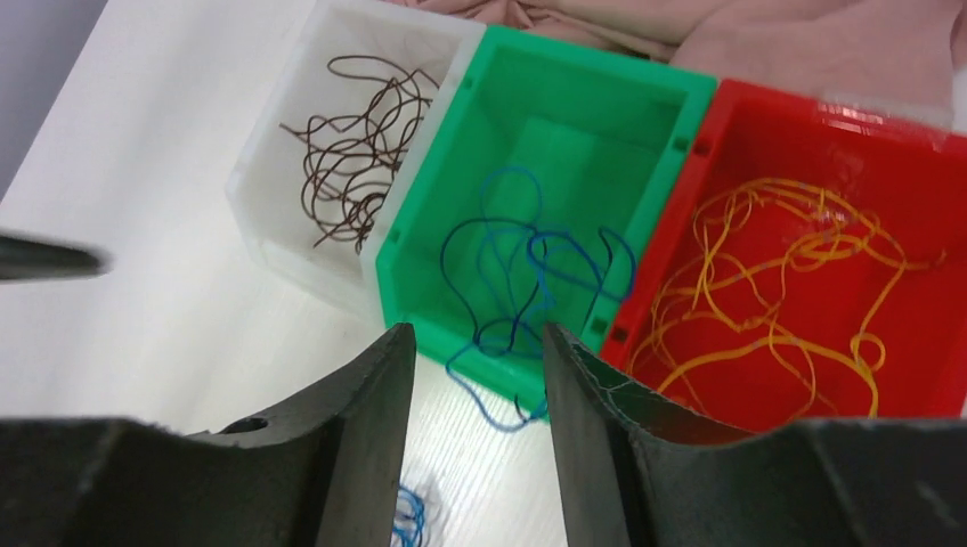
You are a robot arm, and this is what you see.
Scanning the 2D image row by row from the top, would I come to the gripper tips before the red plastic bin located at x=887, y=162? no
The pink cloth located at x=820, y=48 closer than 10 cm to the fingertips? no
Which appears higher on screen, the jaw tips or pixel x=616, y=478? the jaw tips
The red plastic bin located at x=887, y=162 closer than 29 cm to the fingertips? yes
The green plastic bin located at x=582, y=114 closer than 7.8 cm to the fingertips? no
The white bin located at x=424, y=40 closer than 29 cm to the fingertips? yes
